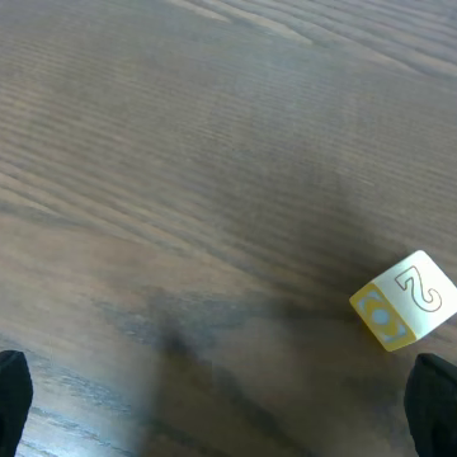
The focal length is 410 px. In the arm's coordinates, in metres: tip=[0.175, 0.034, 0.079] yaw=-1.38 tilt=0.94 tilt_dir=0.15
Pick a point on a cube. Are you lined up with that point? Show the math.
Cube: pixel (410, 298)
Where the gripper would land if lowered vertically: (199, 406)
Error right in the picture ≈ 0.086 m
Error up in the picture ≈ 0.040 m
Picture right, in the arm's axes = (cos(yaw), sin(yaw)) = (cos(-1.38), sin(-1.38)) = (0.190, -0.982)
Picture up, in the arm's axes = (-sin(yaw), cos(yaw)) = (0.982, 0.190)
Move = error right × picture right + error up × picture up = 0.086 × (0.190, -0.982) + 0.040 × (0.982, 0.190) = (0.056, -0.077) m
Goal = tip + move = (0.175, 0.034) + (0.056, -0.077) = (0.231, -0.043) m
Length of the move = √(0.056² + (-0.077)²) = 0.095 m
Lined up (within 0.02 m)? 0.095 ≥ 0.02, so no
